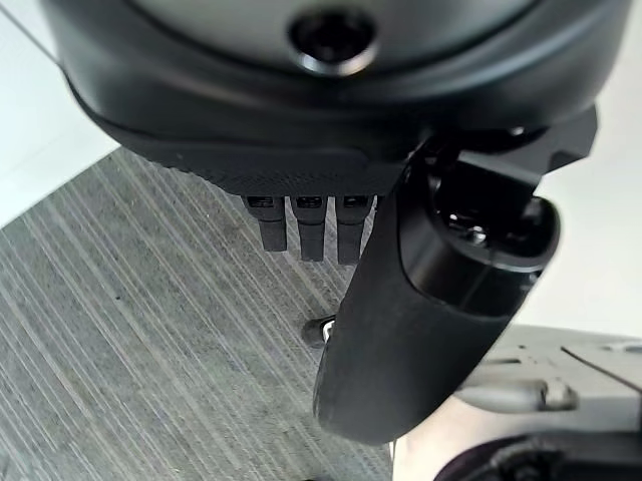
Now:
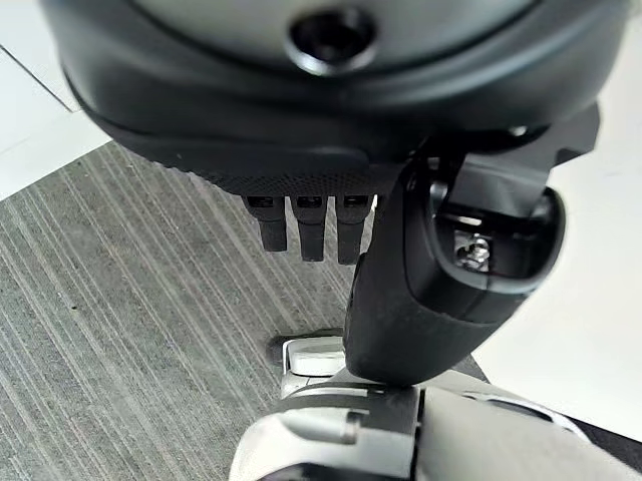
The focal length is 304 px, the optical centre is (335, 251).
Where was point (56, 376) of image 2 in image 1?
[106, 363]
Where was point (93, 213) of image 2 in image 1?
[128, 206]
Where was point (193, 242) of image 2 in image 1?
[223, 228]
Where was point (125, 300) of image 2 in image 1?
[165, 288]
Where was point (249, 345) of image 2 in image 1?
[284, 325]
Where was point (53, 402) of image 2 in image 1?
[105, 388]
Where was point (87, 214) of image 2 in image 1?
[122, 208]
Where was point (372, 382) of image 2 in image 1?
hidden
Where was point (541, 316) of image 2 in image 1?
[589, 274]
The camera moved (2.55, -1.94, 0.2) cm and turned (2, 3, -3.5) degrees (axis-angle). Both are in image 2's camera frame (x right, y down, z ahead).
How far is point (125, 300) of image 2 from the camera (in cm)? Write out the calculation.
Same point in image 1: (165, 288)
Lens distortion: small
Without the rotation = (165, 288) rotated by (-2, -3, 3.5) degrees = (140, 289)
Disparity in x = 140 − 125 = 15 px
Pixels from centre = 140 − 335 = -195 px
Depth = (focal length × move right − pixels from centre × move ahead) ÷ disparity = (304 × 2.55 − (-195) × 0.2) ÷ 15 = (775.2 − (-39)) ÷ 15 = 814.2 ÷ 15 = 54.3 cm
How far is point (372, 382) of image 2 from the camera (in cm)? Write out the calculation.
Same point in image 1: hidden, so can't triangulate
Depth by eye ≈ 9.4 cm
